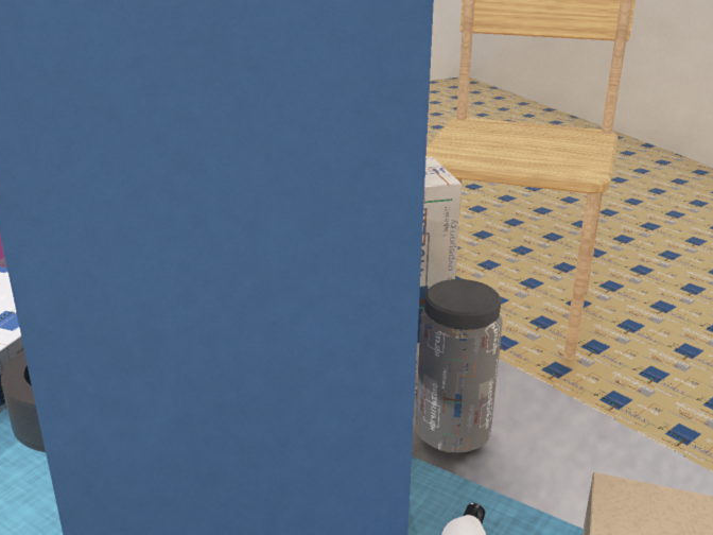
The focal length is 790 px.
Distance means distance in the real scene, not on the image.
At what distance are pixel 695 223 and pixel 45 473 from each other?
253.5cm

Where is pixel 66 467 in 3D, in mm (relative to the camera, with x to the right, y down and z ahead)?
(-141, 97, 379)

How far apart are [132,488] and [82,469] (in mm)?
26

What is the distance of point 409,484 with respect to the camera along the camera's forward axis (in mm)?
406

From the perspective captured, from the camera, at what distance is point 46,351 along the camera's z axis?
0.350m

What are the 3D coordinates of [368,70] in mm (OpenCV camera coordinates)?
(5, -77, 310)

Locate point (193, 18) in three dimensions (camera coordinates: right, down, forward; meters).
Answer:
(-0.061, -0.093, 0.294)

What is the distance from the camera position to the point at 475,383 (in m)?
0.611

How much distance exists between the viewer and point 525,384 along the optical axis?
73.3cm

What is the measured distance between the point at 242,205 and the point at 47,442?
15.4 cm

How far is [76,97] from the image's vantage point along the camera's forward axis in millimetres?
302

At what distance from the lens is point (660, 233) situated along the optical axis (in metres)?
2.641

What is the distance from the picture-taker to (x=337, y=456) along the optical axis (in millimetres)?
393

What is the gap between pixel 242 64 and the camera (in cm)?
30.4

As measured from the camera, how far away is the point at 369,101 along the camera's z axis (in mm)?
316
